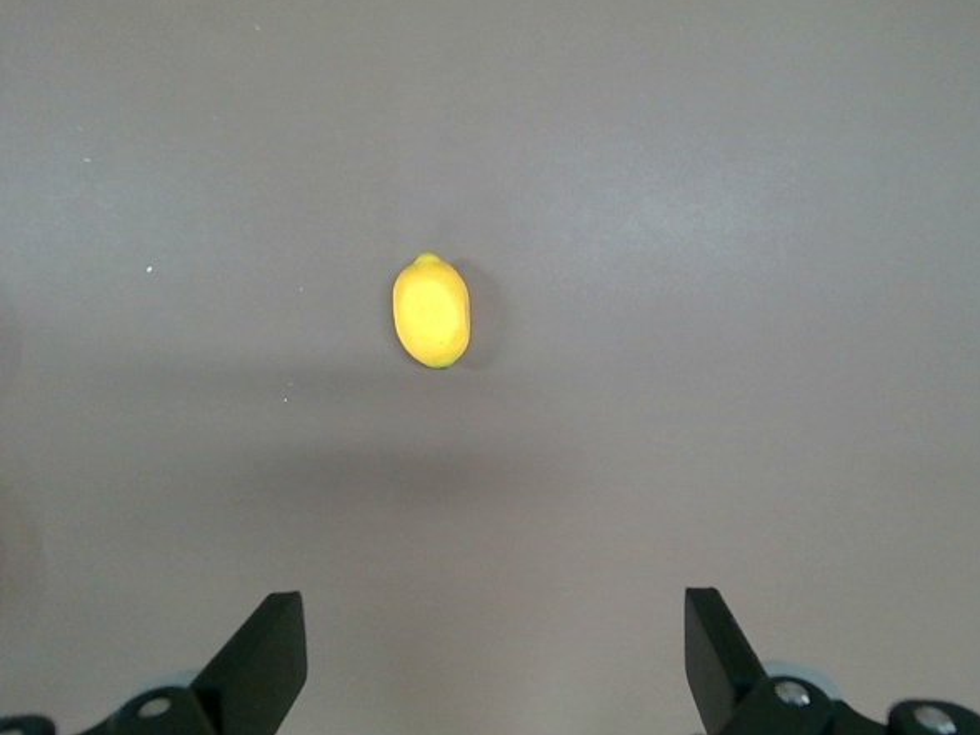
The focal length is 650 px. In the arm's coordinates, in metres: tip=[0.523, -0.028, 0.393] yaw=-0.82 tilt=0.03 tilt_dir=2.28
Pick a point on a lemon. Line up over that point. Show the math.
Lemon: pixel (430, 300)
Spot straight below the gripper: (532, 382)
Offset right in the picture ≈ -0.078 m
Offset up in the picture ≈ 0.072 m
Picture right, in the arm's axes = (cos(yaw), sin(yaw)) = (cos(-0.82), sin(-0.82)) = (0.682, -0.731)
Picture up, in the arm's axes = (-sin(yaw), cos(yaw)) = (0.731, 0.682)
Move = offset right × picture right + offset up × picture up = -0.078 × (0.682, -0.731) + 0.072 × (0.731, 0.682) = (-0.001, 0.106) m
Goal = tip + move = (0.523, -0.028) + (-0.001, 0.106) = (0.522, 0.078) m
Distance to move = √((-0.001)² + 0.106²) = 0.106 m
Already lined up (within 0.02 m)? 0.106 ≥ 0.02, so no
